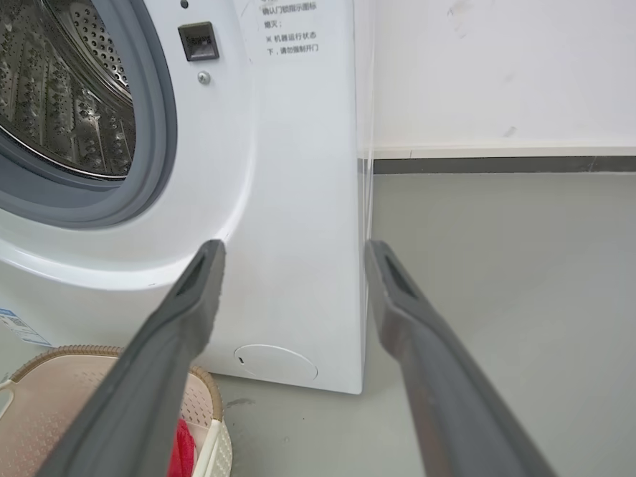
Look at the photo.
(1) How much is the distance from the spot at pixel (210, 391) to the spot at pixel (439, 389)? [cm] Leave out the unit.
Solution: 37.9
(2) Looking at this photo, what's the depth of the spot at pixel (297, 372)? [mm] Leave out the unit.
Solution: 482
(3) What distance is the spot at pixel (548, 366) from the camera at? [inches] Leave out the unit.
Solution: 21.0
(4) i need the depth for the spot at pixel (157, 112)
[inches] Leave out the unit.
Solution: 10.0
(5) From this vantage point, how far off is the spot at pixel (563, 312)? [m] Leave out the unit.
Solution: 0.594
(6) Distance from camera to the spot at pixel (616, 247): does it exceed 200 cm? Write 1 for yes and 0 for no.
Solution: 0
